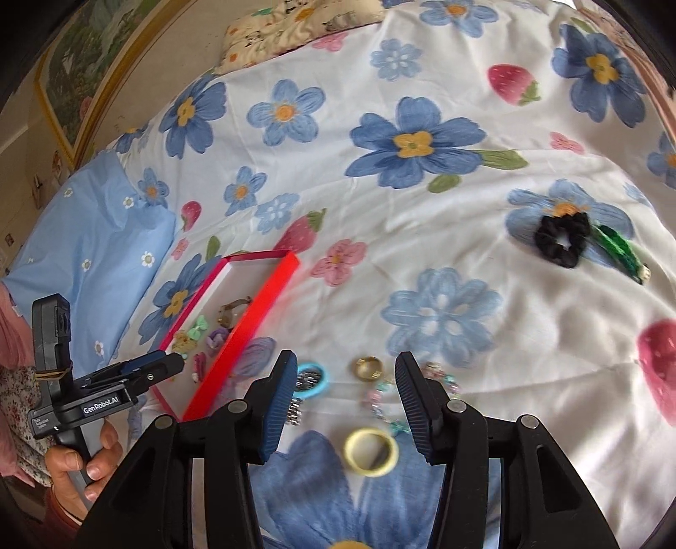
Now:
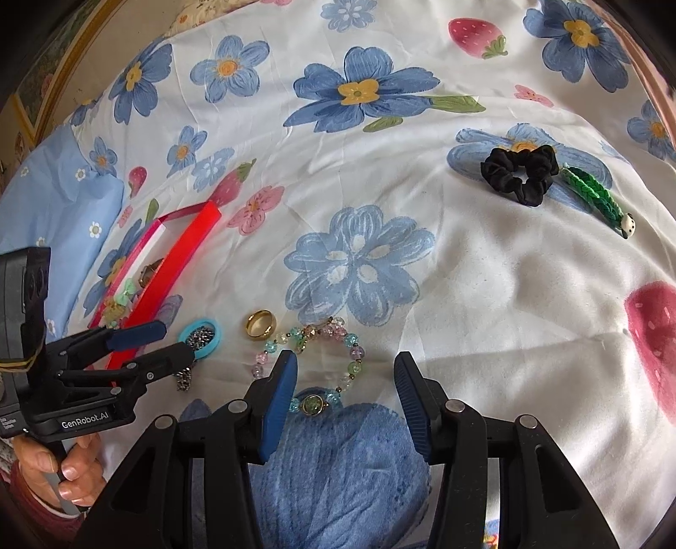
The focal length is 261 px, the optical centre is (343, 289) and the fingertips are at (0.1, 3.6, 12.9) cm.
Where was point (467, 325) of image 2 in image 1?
[528, 365]
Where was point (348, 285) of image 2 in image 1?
[440, 337]
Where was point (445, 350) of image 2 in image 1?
[514, 383]
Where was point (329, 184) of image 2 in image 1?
[410, 246]
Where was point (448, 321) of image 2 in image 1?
[515, 363]
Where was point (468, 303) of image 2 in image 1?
[528, 349]
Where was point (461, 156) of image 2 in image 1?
[516, 221]
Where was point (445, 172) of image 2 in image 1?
[506, 238]
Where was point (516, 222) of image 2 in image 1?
[560, 283]
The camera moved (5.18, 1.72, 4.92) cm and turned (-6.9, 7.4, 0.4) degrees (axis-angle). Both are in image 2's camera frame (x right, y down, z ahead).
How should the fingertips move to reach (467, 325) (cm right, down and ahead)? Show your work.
Same point in image 1: (528, 365)
Lens distortion: too large to triangulate
Depth ~ 12.7 cm
Right of the camera ~ 6.7 cm
Down from the camera ~ 2.0 cm
From the fingertips = (right, down, depth) - fingertips = (6.7, 2.0, 12.7) - (0.1, 3.6, 12.9) = (6.6, -1.6, -0.2) cm
Between the fingers? no
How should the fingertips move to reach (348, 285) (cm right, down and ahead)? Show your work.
Same point in image 1: (440, 337)
Lens distortion: too large to triangulate
Depth ~ 17.2 cm
Right of the camera = (x - centre x) * depth / focal length = (348 - 343) * 17.2 / 261 = 0.3 cm
Down from the camera = (y - centre y) * depth / focal length = (285 - 289) * 17.2 / 261 = -0.3 cm
From the fingertips = (right, down, depth) - fingertips = (0.3, -0.3, 17.2) - (0.1, 3.6, 12.9) = (0.2, -3.9, 4.3) cm
Between the fingers? no
